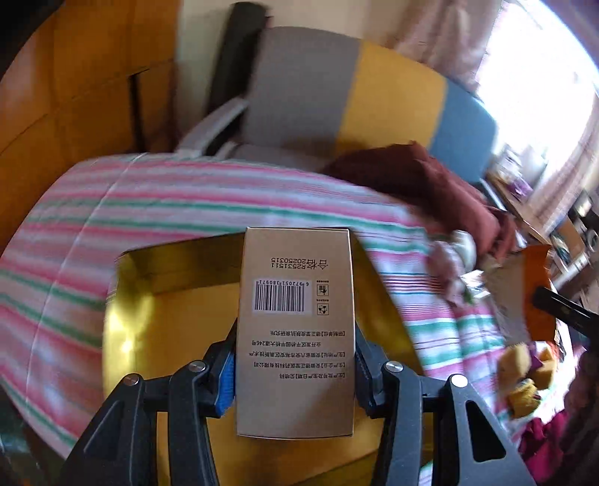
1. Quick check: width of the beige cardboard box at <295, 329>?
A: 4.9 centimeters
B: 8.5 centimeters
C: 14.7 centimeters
A: 4.9 centimeters
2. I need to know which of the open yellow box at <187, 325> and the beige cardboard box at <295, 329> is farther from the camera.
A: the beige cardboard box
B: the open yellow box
B: the open yellow box
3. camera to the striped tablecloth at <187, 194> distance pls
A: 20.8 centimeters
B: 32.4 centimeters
B: 32.4 centimeters
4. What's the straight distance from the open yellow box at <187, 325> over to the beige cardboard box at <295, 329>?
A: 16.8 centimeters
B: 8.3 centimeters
A: 16.8 centimeters
